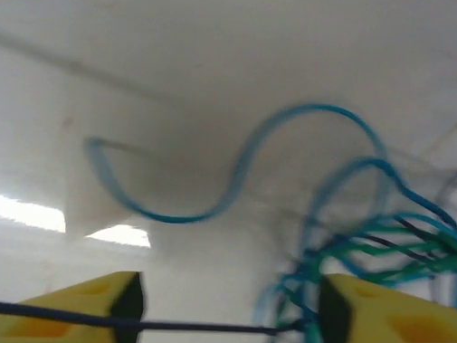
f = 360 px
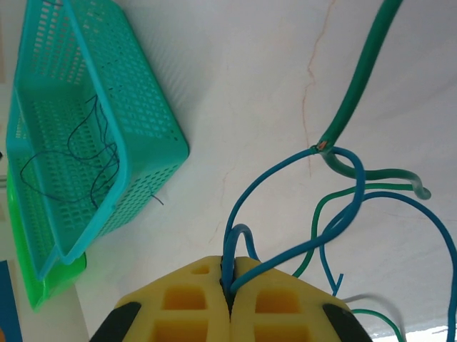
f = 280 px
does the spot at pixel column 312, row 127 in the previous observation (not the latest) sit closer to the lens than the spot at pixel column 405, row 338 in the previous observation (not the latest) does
No
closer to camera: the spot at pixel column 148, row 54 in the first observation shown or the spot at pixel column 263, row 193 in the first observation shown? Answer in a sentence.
The nearer one is the spot at pixel column 148, row 54 in the first observation shown.
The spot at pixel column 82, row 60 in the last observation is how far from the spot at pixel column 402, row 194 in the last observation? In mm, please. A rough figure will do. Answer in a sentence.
It comes to 516 millimetres.
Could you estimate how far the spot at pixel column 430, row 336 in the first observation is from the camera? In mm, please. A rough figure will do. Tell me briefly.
Roughly 70 millimetres from the viewpoint.
